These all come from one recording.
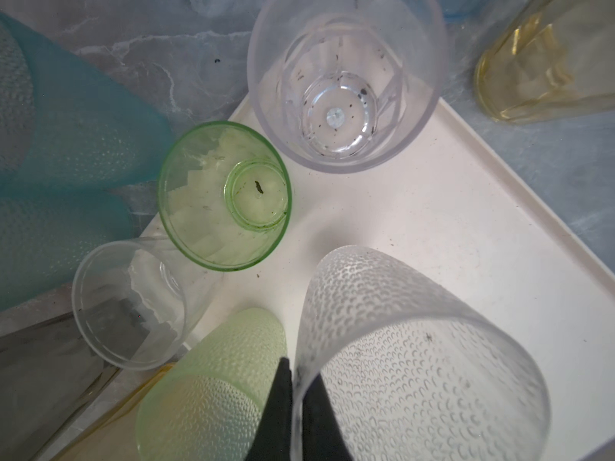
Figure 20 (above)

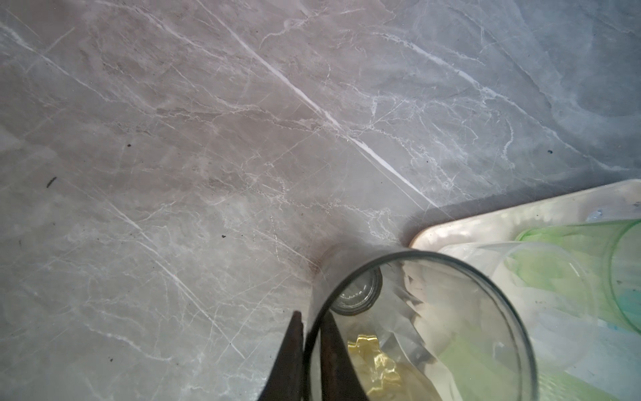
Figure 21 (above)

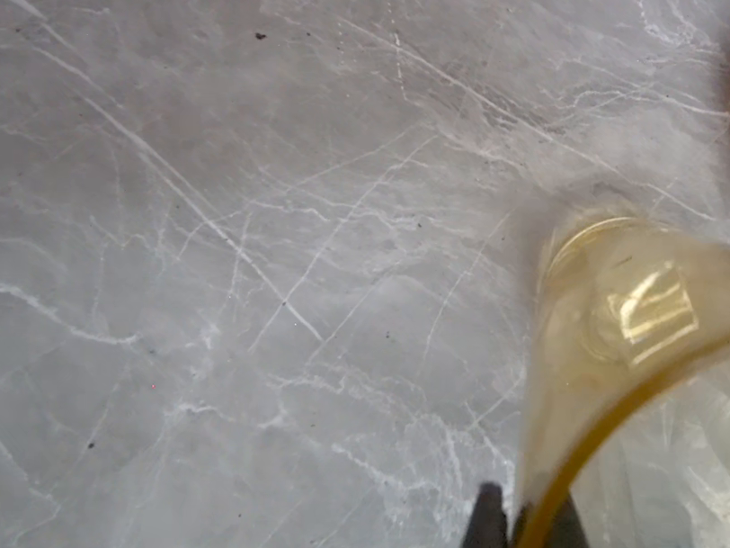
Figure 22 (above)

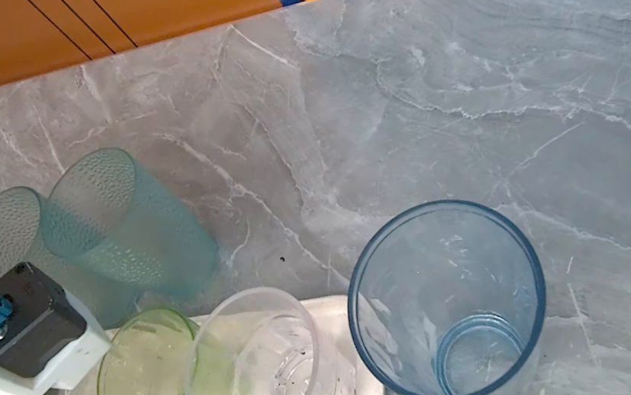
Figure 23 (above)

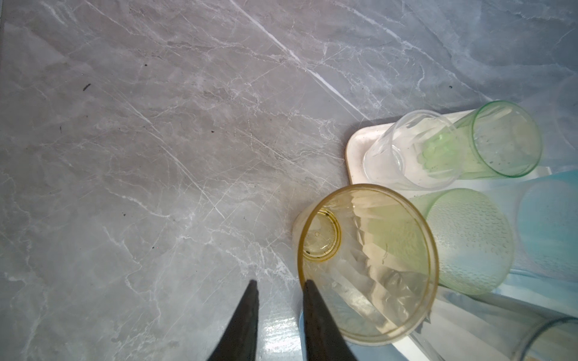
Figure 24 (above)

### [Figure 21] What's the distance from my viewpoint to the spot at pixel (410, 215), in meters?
approx. 0.225 meters

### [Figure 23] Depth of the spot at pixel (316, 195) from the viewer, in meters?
approx. 0.440 meters

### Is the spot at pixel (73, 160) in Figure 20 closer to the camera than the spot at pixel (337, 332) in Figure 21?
no

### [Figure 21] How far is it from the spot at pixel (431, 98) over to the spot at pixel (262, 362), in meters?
approx. 0.297 meters

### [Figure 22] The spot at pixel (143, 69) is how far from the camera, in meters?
approx. 0.242 meters

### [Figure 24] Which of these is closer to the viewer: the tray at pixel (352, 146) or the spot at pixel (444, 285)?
the spot at pixel (444, 285)

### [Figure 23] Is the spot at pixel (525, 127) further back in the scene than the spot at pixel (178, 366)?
yes

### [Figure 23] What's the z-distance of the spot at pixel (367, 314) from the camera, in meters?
approx. 0.240 meters

